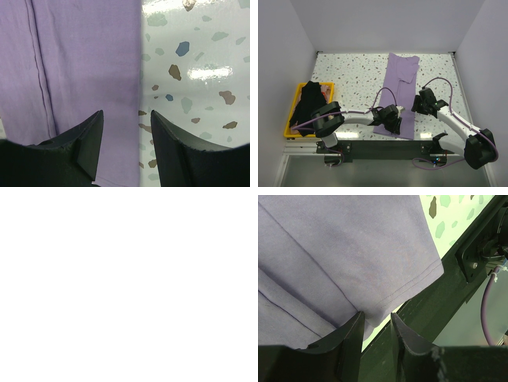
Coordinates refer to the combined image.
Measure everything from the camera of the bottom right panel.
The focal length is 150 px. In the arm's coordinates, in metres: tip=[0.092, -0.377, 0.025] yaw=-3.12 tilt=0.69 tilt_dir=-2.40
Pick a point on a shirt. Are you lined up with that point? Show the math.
Shirt: at (356, 241)
Where the gripper would land, going straight down: (373, 311)
Error right in the image ≈ -0.012 m
Error up in the image ≈ 0.067 m
Image right, in the arm's axes = (cos(yaw), sin(yaw)) = (cos(-3.12), sin(-3.12)) = (-1.000, -0.022)
Image up, in the arm's axes = (-sin(yaw), cos(yaw)) = (0.022, -1.000)
Move = error right * image right + error up * image up = -0.012 * (-1.000, -0.022) + 0.067 * (0.022, -1.000) = (0.013, -0.067) m
Target = tip + move = (0.092, -0.377) + (0.013, -0.067) = (0.105, -0.444) m
Length of the move = sqrt(0.013^2 + (-0.067)^2) = 0.068 m
Lined up (within 0.02 m)? 0.068 >= 0.02, so no
